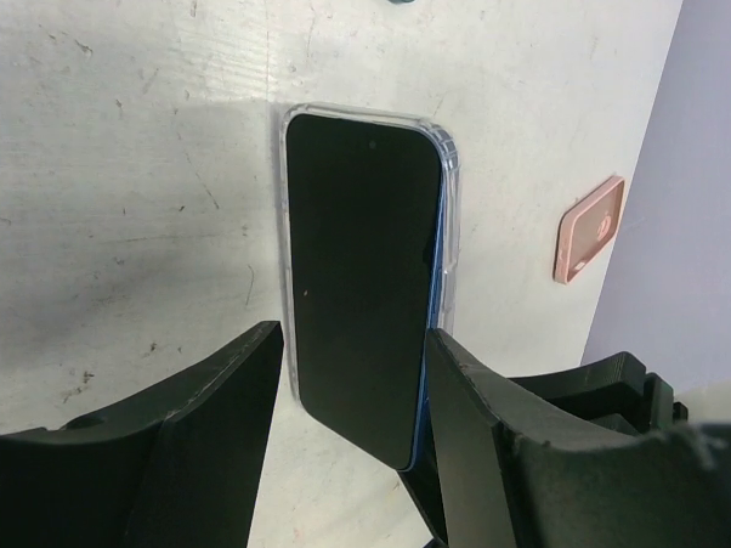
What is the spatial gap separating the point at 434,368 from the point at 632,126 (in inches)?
20.30

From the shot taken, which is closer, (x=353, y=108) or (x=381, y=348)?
(x=381, y=348)

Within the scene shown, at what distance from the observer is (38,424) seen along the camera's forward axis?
156mm

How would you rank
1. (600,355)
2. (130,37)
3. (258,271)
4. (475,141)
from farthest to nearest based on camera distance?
1. (600,355)
2. (475,141)
3. (258,271)
4. (130,37)

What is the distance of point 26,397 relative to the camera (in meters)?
0.151

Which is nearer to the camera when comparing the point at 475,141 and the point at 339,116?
the point at 339,116

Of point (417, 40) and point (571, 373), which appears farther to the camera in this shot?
point (417, 40)

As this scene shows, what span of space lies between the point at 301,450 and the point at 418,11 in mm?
234

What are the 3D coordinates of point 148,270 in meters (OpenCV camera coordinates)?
(-0.077, -0.001, 0.170)

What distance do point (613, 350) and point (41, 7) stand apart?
74.9 cm

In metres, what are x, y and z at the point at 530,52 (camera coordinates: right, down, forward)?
(0.110, -0.148, 0.318)

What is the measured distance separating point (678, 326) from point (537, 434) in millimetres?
693

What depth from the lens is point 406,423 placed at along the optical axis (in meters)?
0.192

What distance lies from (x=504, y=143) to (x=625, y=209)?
1.385 ft

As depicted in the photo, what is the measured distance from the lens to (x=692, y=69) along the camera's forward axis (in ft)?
1.918

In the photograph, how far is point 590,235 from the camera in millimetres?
505

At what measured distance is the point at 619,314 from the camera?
683 mm

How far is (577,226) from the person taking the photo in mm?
462

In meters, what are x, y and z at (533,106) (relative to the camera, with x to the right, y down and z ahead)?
(0.122, -0.121, 0.345)

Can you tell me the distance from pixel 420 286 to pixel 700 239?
1.985 feet

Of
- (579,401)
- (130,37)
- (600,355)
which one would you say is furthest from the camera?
(600,355)

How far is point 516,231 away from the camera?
1.253 ft

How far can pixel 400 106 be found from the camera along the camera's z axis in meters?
0.241
